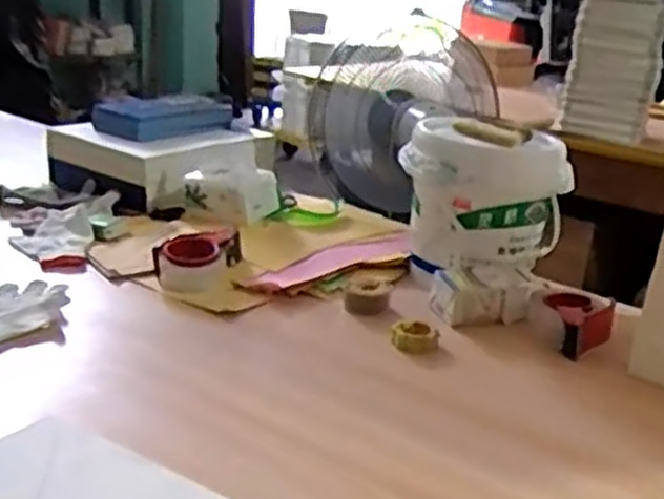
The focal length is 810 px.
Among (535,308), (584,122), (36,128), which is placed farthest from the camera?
(584,122)

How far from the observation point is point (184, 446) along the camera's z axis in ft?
2.872

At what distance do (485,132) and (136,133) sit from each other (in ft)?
2.278

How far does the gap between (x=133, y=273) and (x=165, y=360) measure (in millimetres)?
252

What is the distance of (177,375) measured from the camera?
3.366 ft

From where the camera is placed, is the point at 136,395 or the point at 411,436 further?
the point at 136,395

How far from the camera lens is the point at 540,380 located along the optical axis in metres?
1.058

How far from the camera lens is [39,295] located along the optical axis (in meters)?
1.156

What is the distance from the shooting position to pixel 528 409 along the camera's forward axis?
0.979 meters

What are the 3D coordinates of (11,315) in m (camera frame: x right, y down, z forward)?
(-0.412, 0.090, 1.099)

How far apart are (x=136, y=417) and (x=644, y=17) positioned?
2132mm

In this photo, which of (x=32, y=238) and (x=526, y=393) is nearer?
(x=526, y=393)

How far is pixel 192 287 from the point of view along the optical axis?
1.215 metres

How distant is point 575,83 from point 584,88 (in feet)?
0.114

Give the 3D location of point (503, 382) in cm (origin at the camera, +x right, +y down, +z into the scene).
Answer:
(22.8, 17.7, 104.0)

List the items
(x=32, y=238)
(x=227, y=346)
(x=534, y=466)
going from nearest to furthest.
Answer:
1. (x=534, y=466)
2. (x=227, y=346)
3. (x=32, y=238)

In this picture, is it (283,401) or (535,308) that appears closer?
(283,401)

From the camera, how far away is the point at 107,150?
1585 mm

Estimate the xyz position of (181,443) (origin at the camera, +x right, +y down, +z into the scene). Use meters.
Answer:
(-0.163, 0.212, 0.883)

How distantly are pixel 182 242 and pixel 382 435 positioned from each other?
516 millimetres

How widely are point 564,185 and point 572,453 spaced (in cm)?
50.4

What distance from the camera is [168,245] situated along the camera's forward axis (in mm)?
1269

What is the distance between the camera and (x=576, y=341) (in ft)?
3.635
